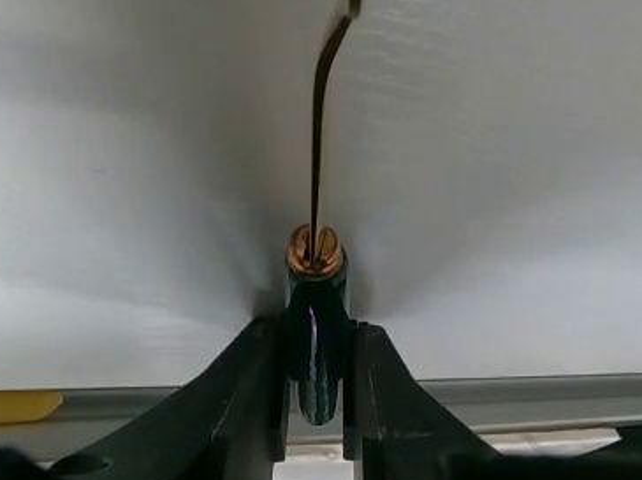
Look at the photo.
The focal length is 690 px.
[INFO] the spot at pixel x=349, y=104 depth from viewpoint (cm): 9
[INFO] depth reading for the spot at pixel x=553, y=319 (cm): 17
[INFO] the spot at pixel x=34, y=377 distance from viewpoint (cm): 15
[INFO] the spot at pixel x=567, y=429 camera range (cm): 26
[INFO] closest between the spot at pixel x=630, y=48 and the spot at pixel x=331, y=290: spot at pixel x=630, y=48
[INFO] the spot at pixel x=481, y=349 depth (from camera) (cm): 18
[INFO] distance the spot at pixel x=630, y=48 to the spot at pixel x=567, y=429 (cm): 20
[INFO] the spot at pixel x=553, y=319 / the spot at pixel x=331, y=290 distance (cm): 7
